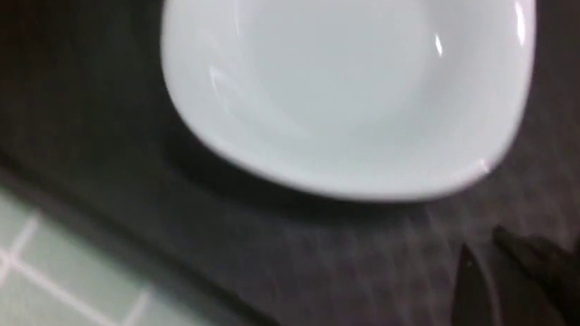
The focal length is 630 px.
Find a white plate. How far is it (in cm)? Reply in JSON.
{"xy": [348, 33], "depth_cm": 24.4}
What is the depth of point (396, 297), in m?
0.221
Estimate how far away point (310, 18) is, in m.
0.245
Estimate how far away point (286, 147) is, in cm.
21.8
